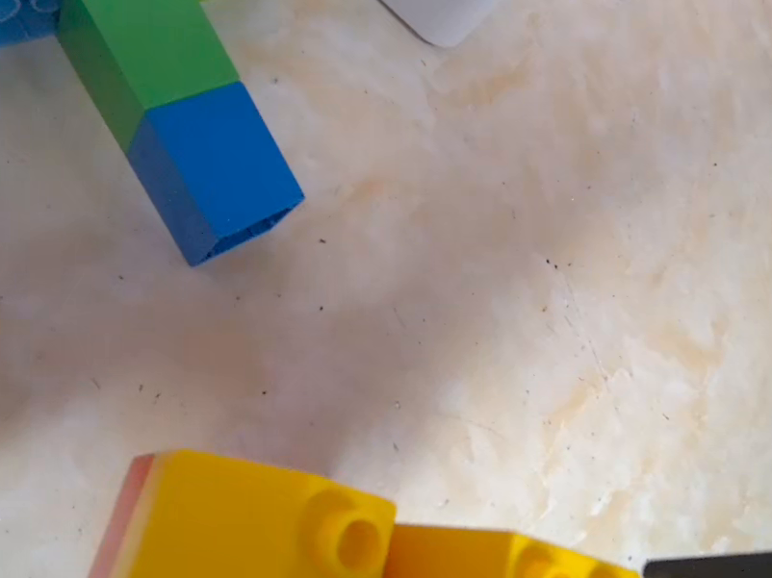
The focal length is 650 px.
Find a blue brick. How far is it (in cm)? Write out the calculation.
Position in the image: (207, 161)
Edges: (153, 201), (271, 136)
Span in the image = √((271 - 153)² + (201 - 136)²) = 135 px
True span ≈ 4.1 cm
Distance from the camera = focal length × true span / span in the image = 650 × 4.1 / 135 = 19.7 cm
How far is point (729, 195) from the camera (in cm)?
42.2
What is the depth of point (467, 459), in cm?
26.2
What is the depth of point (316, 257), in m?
0.24
